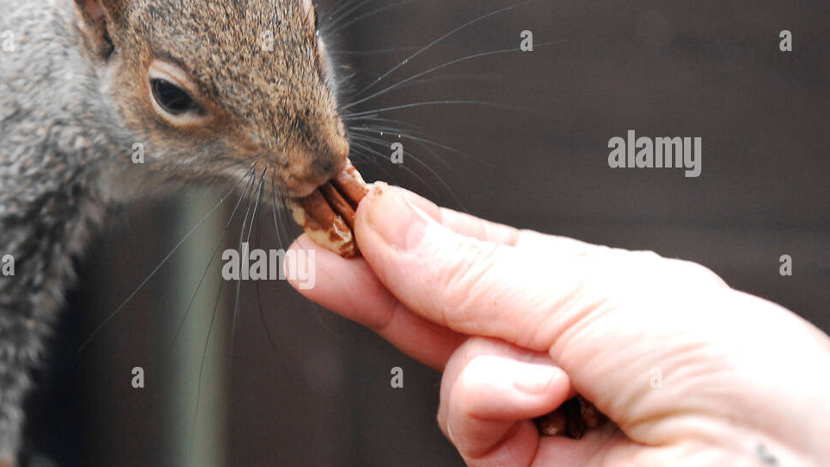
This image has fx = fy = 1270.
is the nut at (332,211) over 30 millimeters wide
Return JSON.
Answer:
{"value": false}
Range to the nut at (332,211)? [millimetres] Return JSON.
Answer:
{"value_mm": 308}
